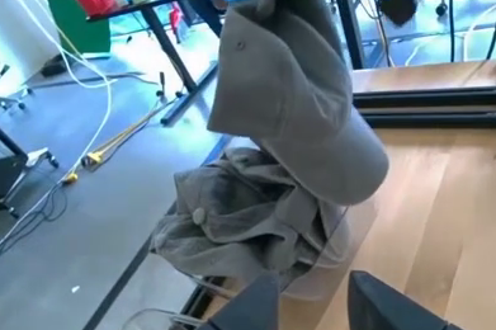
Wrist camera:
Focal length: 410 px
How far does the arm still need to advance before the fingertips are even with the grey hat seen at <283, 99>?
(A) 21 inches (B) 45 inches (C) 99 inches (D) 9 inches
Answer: D
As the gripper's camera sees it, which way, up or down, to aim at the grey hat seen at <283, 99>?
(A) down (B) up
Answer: B
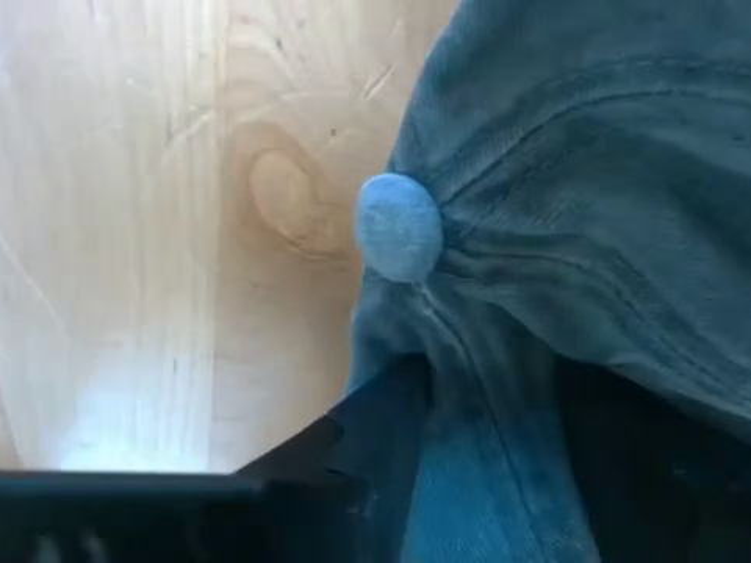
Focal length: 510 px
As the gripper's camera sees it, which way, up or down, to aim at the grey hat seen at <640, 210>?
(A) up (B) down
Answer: A
